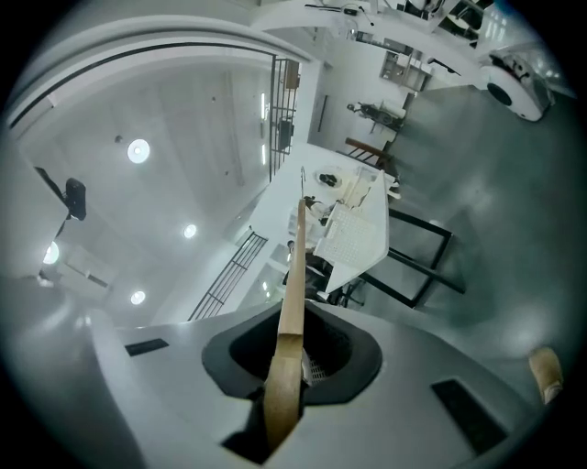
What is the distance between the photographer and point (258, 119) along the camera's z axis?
5483 millimetres

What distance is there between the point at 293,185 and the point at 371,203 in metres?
2.64

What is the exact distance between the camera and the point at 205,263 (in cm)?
467.0

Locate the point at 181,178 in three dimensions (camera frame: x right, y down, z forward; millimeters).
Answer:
(-3928, -1884, 3842)

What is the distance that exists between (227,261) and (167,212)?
2.82 m

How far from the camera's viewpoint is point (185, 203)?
440.6cm

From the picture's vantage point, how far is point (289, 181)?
3.16 m

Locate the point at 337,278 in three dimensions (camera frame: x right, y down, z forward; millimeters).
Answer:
(286, 300, 859)

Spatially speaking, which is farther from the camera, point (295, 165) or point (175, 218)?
point (175, 218)

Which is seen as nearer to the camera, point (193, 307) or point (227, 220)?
point (193, 307)

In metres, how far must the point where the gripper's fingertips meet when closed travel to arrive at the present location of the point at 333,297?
1.92

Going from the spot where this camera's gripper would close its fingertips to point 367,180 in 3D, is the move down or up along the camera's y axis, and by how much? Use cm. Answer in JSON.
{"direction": "up", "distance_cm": 87.1}

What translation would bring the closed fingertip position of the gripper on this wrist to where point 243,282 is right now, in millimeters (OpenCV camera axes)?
(-1694, 1642, 4238)

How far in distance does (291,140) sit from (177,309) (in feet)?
22.33

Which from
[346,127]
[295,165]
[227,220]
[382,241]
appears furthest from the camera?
[227,220]

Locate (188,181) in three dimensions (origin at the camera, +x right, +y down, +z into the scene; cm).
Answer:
(-386.7, -184.8, 418.0)

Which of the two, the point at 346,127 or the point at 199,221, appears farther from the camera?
the point at 199,221

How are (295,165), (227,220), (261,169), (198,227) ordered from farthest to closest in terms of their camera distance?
(261,169)
(227,220)
(198,227)
(295,165)

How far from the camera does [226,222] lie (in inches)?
232.89

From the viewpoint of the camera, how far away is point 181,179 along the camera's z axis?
3876mm

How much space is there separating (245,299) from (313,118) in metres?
5.82

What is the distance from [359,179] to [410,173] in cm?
89.6

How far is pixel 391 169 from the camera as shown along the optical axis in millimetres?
2694

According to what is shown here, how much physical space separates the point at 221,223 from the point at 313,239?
436.9cm

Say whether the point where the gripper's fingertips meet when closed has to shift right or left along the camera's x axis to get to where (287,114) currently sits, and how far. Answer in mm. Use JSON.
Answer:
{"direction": "left", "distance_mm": 196}

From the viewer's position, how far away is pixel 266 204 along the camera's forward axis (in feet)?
13.42

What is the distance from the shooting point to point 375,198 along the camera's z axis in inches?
28.27
